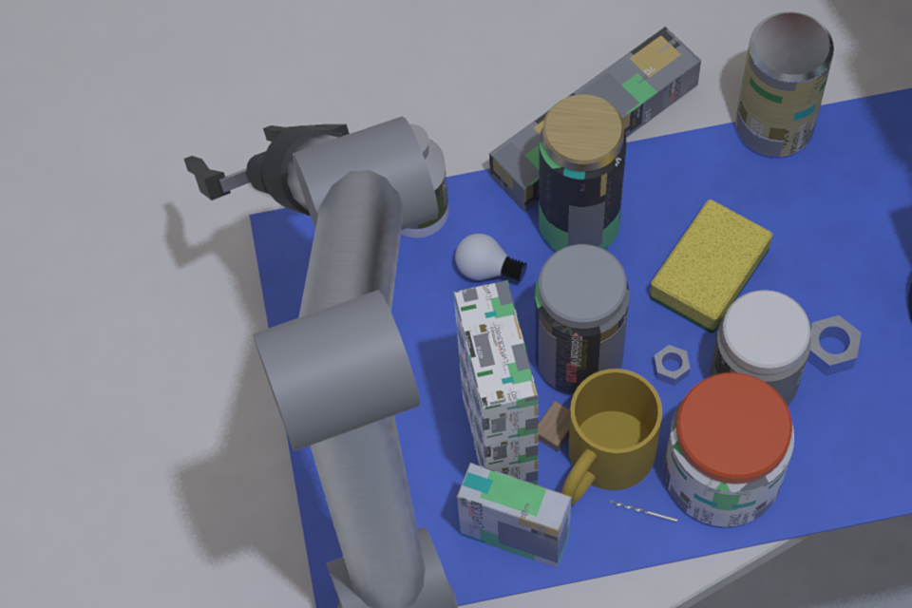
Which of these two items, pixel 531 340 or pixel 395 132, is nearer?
pixel 395 132

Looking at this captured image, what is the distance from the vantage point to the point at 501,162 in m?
1.519

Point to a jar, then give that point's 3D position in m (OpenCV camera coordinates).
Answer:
(764,341), at (0.227, 0.028, 1.374)

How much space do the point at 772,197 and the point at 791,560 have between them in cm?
82.9

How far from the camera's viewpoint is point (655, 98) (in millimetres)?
1550

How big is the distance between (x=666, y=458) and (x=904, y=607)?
928 millimetres

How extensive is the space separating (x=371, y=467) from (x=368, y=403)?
0.298 feet

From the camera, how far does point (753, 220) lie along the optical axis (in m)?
1.531

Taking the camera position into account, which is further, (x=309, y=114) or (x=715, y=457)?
(x=309, y=114)

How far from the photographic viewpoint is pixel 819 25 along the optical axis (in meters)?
1.467

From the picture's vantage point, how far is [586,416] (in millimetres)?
1448

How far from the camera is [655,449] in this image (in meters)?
1.406

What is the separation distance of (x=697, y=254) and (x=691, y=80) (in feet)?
0.562

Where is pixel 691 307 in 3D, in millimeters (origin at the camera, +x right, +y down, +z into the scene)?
(185, 3, 1470)

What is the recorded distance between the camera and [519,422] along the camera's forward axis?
130.0cm

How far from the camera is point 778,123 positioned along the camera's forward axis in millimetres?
1506

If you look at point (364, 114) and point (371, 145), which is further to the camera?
point (364, 114)

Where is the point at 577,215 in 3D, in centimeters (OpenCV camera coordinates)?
(9.4, -6.9, 145.2)
